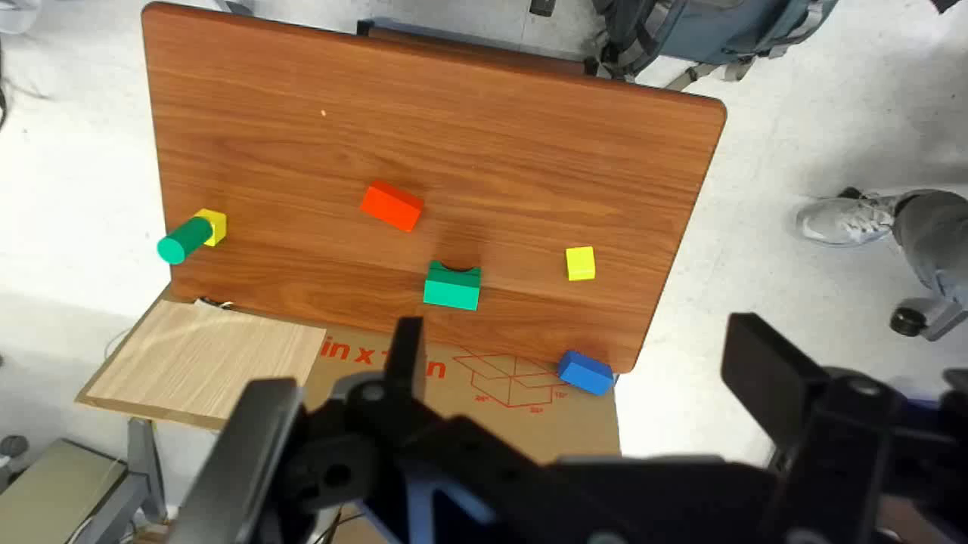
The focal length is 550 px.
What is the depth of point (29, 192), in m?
1.49
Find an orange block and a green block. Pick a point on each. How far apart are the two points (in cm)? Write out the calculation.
Orange block: at (391, 205), depth ≈ 59.7 cm
Green block: at (451, 288), depth ≈ 59.9 cm
Difference across the image ≈ 11.1 cm
Depth difference = 59.9 - 59.7 = 0.2 cm
Total distance = √(difference across the image² + depth difference²) = √(11.1² + 0.2²) = 11.1 cm
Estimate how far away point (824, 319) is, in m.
1.44
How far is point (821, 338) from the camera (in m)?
1.46
